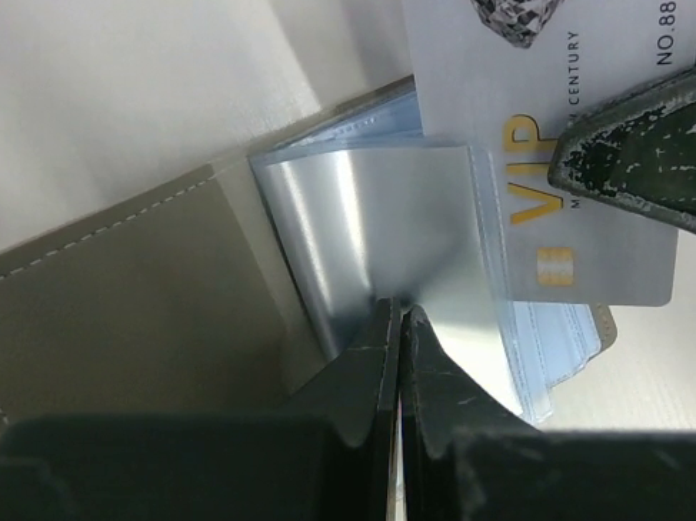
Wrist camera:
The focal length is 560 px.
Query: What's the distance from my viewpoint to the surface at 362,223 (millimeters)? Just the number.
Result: 140
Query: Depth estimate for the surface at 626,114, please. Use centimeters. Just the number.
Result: 9.6
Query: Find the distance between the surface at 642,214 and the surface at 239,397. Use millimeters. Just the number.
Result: 97
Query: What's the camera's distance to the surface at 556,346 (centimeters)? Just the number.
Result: 16.1
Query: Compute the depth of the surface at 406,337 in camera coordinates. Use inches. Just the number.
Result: 4.6
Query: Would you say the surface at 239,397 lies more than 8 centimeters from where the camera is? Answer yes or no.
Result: yes
